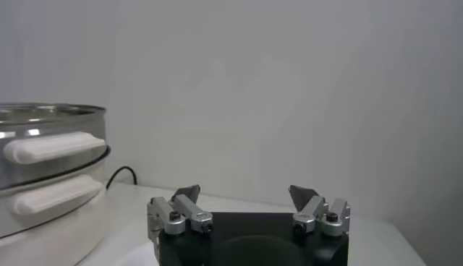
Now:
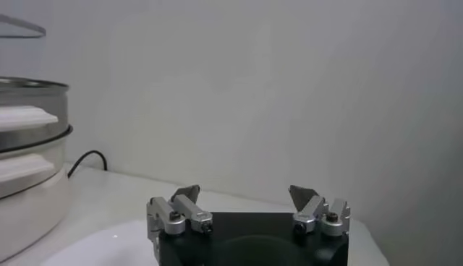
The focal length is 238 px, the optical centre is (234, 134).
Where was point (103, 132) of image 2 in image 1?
[131, 149]
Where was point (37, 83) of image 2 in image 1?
[77, 108]
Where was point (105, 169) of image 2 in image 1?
[135, 183]
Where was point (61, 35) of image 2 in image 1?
[90, 60]
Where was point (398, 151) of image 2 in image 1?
[424, 151]
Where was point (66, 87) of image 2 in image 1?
[104, 110]
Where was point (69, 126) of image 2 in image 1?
[107, 146]
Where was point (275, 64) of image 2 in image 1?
[295, 74]
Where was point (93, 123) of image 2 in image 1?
[122, 140]
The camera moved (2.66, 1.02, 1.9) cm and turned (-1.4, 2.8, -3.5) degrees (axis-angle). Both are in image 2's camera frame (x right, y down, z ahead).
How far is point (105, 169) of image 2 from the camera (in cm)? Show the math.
Same point in image 1: (135, 183)
Lens distortion: small
Corrected for the turn = (135, 183) rotated by (1.4, -2.8, 3.5) degrees = (119, 171)
Shift in x = 119 - 105 = 14 px
Pixels from centre = 119 - 234 = -115 px
Depth = (focal length * move right - pixels from centre * move ahead) / shift = (238 * 2.66 - (-115) * 1.9) / 14 = (633.08 - (-218.5)) / 14 = 851.58 / 14 = 60.8 cm
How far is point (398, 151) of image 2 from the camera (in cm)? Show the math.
Same point in image 1: (424, 151)
Lens distortion: small
Corrected for the turn = (424, 151) rotated by (1.4, -2.8, 3.5) degrees = (404, 155)
Shift in x = 404 - 398 = 6 px, too small to triangulate
Estimated depth ≈ 45.9 cm
